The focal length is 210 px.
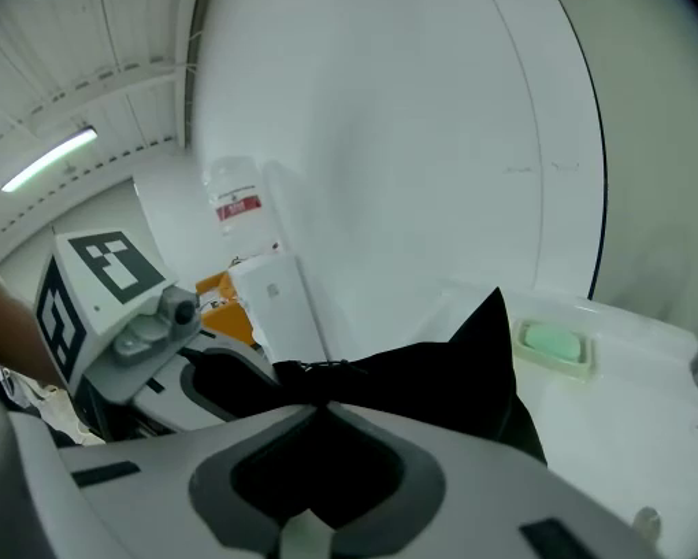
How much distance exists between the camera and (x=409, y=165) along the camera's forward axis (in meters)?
0.402

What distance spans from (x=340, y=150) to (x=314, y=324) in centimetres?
84.8

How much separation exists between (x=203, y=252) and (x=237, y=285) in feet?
8.951

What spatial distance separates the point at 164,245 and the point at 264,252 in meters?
3.072

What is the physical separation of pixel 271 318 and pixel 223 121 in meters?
1.367

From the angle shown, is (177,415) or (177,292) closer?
(177,415)

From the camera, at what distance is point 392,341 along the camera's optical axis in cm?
67.0

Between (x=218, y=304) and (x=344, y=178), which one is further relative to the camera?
(x=218, y=304)

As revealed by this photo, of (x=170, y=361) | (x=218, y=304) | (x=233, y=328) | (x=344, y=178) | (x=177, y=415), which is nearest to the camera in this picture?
(x=177, y=415)

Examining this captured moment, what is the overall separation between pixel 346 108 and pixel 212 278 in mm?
2926

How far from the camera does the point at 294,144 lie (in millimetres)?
655

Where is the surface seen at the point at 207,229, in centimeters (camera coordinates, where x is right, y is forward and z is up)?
(-228.5, 290.3, 86.2)

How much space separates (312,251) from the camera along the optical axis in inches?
33.40

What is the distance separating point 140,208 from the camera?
2383mm

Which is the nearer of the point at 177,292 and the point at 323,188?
the point at 177,292

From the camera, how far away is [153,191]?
7.872ft

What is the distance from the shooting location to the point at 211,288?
255.1 cm

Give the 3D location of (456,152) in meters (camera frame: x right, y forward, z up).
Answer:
(0.192, 0.324, 0.225)

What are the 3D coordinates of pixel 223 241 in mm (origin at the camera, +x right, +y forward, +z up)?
(-588, 874, 189)

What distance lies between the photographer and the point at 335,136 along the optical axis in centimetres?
50.8

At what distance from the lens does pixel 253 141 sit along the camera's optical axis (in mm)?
876

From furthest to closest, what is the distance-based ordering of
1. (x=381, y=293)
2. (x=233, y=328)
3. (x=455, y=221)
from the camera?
(x=233, y=328)
(x=381, y=293)
(x=455, y=221)

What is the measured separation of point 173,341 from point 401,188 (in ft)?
1.557
